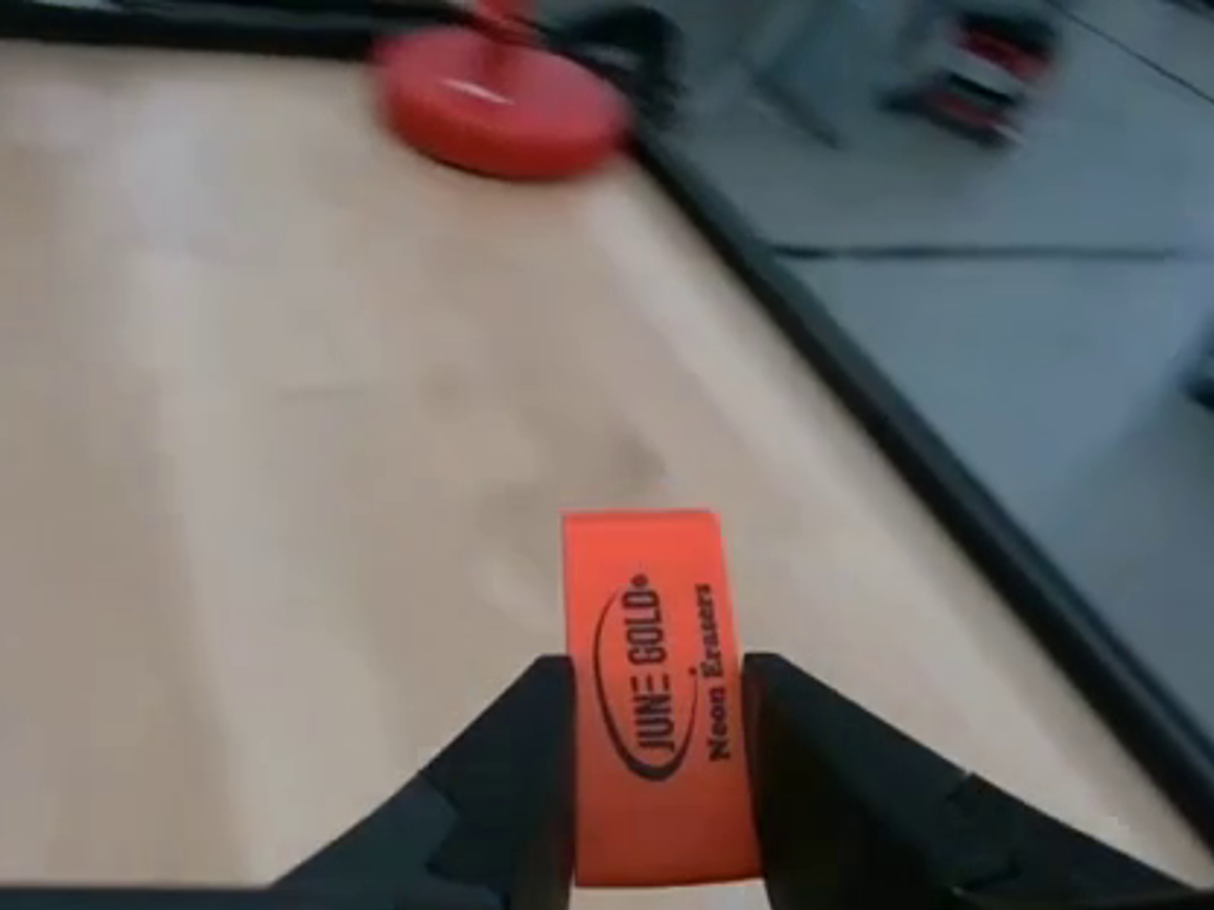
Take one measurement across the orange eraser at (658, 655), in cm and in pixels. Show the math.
Real size ≈ 4.3 cm
Edges: (652, 512), (668, 885)
Size in the image = √((668 − 652)² + (885 − 512)²) = 373 px
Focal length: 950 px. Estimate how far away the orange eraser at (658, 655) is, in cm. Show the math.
Depth = focal length × real size ÷ size in the image = 950 × 4.3 ÷ 373 = 11.0 cm
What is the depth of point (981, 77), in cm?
329.2
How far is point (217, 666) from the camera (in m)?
0.28
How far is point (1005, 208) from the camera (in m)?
2.93
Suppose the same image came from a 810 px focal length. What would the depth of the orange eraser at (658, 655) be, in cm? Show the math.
Depth = focal length × real size ÷ size in the image = 810 × 4.3 ÷ 373 = 9.3 cm
